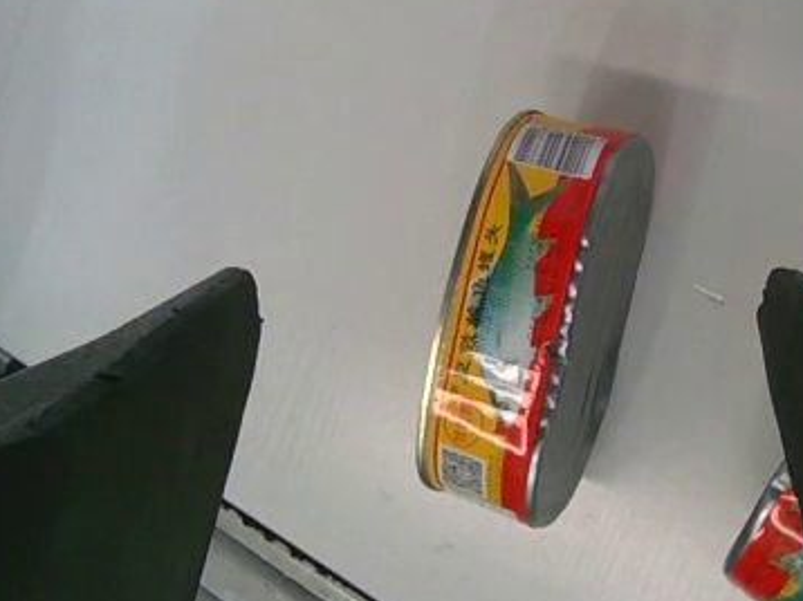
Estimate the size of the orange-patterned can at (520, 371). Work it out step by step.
Real size ~ 13.4 cm
Endpoints: (489, 506), (578, 124)
Size in pixels = sqrt((578 - 489)**2 + (506 - 124)**2) = 392 px
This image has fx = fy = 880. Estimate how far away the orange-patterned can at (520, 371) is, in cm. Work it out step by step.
Depth = focal length * real size / size in pixels = 880 * 13.4 / 392 = 30.1 cm
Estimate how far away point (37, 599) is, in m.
0.08
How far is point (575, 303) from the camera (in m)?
0.28
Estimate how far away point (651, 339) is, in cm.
33.9
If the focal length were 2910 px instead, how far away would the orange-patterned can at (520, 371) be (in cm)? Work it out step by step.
Depth = focal length * real size / size in pixels = 2910 * 13.4 / 392 = 99.5 cm
